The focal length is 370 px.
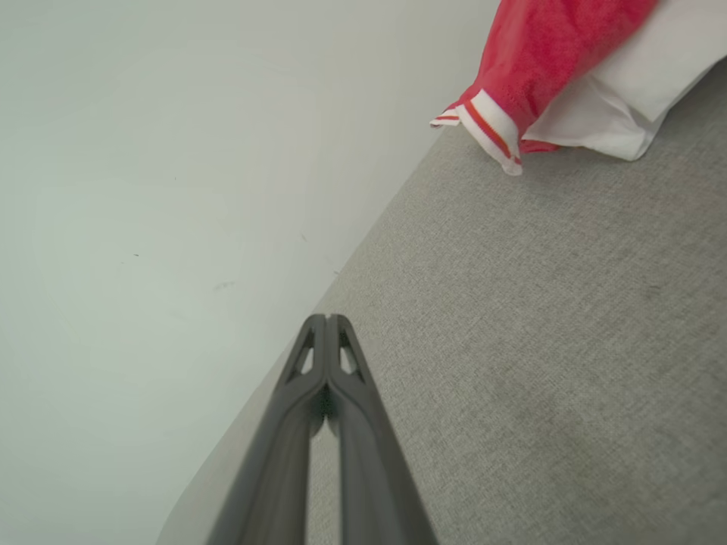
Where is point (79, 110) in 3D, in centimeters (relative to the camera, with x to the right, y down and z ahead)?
(-28.2, -16.2, 34.1)

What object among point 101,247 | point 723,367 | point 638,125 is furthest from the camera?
point 101,247

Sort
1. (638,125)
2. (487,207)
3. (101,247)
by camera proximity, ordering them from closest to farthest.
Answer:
(638,125) < (487,207) < (101,247)

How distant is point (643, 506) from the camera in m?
0.126

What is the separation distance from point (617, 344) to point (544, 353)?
3.0 centimetres

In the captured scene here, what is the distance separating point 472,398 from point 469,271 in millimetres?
82

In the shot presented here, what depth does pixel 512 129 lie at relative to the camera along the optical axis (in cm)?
16.4

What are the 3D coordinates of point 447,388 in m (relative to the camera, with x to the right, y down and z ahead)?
(0.047, 0.065, 0.215)

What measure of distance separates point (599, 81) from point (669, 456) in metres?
0.150

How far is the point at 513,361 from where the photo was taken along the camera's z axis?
0.616 ft

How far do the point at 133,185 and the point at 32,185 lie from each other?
0.101 metres

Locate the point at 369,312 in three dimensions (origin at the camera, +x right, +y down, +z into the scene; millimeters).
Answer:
(5, 36, 333)

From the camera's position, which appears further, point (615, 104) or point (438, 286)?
point (438, 286)

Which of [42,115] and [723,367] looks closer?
[723,367]

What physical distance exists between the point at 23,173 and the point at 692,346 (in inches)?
20.49

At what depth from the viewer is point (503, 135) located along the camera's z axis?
16.6 cm

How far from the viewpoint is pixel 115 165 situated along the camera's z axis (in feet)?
1.187

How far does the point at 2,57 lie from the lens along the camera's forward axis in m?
0.306

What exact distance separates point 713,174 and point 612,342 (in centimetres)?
7.8

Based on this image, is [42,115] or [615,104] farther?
[42,115]

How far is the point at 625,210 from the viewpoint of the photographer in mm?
178

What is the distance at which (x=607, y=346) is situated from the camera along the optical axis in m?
0.156

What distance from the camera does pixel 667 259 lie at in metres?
0.154
